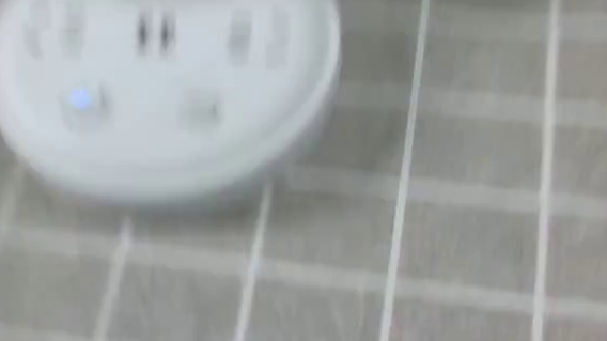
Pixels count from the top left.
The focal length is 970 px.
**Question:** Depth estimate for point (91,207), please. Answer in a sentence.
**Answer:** Point (91,207) sits 0.347 meters from the camera.

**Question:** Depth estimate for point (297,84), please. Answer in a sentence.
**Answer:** Point (297,84) sits 0.344 meters from the camera.

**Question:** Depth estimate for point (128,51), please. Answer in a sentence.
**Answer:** Point (128,51) sits 0.351 meters from the camera.

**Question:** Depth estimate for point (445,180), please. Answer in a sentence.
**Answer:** Point (445,180) sits 0.354 meters from the camera.

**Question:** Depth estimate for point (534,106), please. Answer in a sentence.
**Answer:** Point (534,106) sits 0.368 meters from the camera.

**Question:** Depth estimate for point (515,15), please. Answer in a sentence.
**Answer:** Point (515,15) sits 0.390 meters from the camera.

